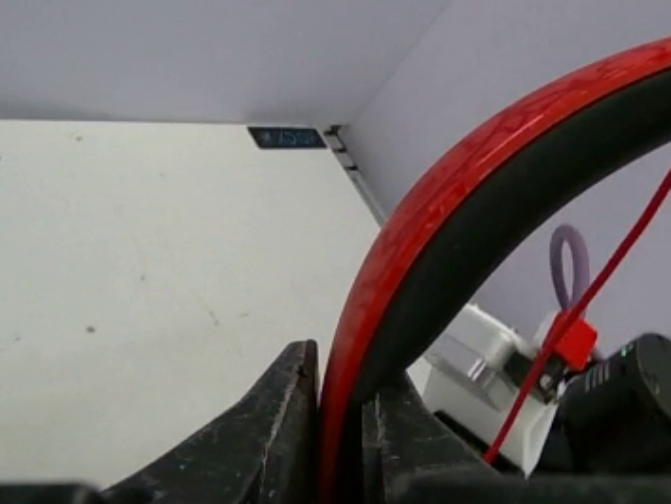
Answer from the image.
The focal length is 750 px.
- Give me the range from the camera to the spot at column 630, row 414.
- 32.6 cm
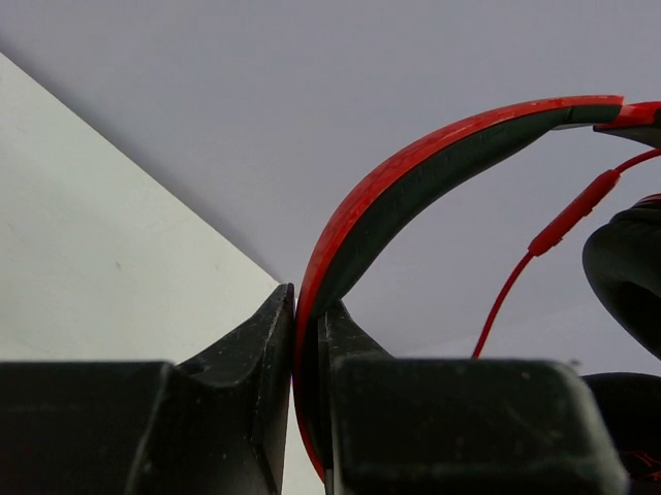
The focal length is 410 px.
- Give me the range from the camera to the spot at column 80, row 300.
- 47.1 cm
